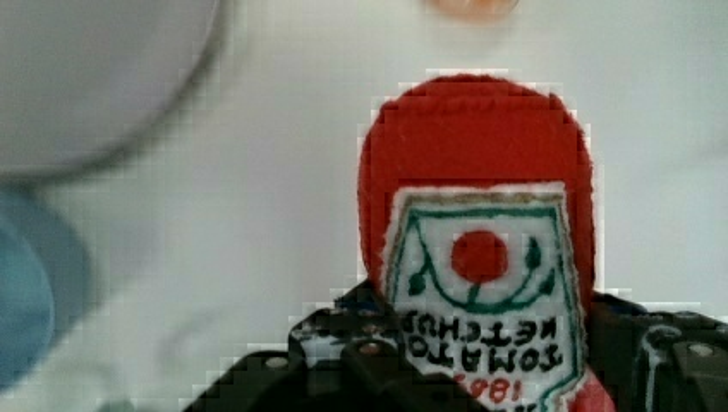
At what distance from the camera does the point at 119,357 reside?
28.3 centimetres

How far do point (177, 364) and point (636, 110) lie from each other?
275mm

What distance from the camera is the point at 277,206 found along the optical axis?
282 mm

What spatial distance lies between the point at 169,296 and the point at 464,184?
209 millimetres

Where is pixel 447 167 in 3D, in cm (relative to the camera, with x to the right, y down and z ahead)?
(1.9, -0.8, 13.2)

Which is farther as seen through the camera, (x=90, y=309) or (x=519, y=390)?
(x=90, y=309)

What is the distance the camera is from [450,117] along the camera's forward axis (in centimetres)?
13.3

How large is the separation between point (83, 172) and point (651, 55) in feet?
1.028

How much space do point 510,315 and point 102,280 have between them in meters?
0.240

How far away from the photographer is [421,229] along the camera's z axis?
5.23 inches

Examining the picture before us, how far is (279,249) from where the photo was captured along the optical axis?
0.919 feet

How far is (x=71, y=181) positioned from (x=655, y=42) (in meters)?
0.325

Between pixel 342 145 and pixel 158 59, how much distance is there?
0.111 metres

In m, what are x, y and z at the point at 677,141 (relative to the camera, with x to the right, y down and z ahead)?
(0.156, -0.030, 0.272)

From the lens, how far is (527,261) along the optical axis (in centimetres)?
13.0

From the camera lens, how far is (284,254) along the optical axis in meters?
0.279

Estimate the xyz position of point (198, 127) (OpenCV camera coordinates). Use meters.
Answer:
(-0.096, -0.040, 0.292)

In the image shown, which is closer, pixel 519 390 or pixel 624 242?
pixel 519 390

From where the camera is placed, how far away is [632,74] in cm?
27.9

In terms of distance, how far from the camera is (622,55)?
0.281m

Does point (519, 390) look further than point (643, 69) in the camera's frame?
No
